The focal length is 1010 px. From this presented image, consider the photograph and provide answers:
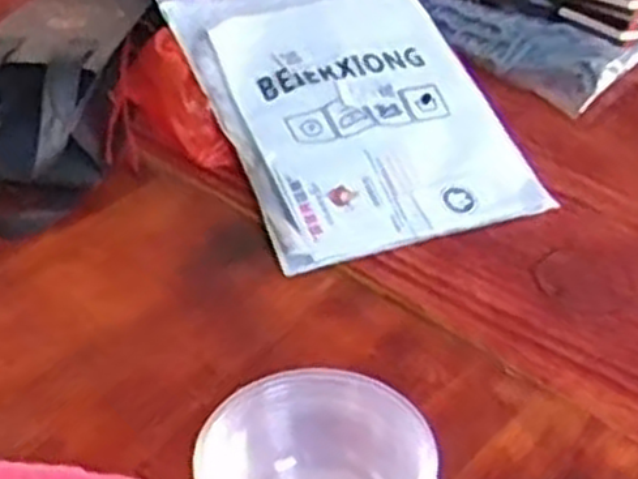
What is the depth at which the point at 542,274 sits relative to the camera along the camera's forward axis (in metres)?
0.74

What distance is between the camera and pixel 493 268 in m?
0.75

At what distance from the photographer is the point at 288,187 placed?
0.77m

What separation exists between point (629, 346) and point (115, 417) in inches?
13.61

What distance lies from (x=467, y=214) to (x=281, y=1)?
265 mm

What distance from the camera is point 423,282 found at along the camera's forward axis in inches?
28.74

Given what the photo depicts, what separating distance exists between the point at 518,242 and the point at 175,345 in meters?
0.28

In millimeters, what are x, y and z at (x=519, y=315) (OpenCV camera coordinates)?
(140, 53, 703)

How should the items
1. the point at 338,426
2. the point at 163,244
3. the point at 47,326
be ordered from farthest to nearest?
the point at 163,244
the point at 47,326
the point at 338,426

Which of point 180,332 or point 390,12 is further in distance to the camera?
point 390,12

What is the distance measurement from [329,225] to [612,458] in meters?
0.27

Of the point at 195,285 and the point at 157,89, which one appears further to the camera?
the point at 157,89

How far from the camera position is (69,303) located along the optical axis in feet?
2.25

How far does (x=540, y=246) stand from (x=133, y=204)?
12.27 inches

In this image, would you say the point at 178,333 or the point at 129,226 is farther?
the point at 129,226

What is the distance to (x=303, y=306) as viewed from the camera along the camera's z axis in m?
0.70

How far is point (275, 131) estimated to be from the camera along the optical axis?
2.631 feet

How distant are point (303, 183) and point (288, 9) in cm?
19.6

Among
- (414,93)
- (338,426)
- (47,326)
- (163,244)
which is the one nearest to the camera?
(338,426)

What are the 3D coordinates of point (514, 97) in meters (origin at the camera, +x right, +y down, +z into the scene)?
(0.175, -0.126, 0.911)

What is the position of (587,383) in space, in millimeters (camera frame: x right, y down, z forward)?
(176, 94, 656)

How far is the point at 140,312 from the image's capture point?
0.69 meters

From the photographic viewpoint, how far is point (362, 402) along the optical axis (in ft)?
1.72
